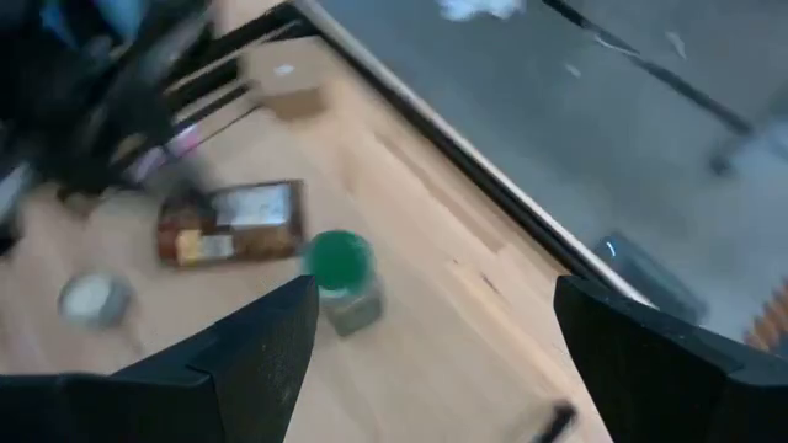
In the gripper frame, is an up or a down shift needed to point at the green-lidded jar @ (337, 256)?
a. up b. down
b
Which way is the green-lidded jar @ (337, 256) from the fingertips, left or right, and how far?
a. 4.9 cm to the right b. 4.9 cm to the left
b
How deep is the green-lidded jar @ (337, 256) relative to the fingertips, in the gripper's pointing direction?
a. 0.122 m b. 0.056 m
a
